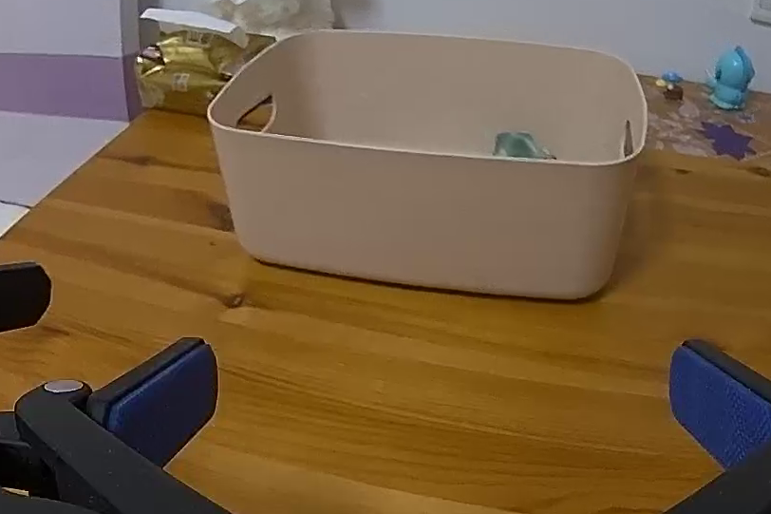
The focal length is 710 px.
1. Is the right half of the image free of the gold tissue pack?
Yes
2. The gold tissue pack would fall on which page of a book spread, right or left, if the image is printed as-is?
Left
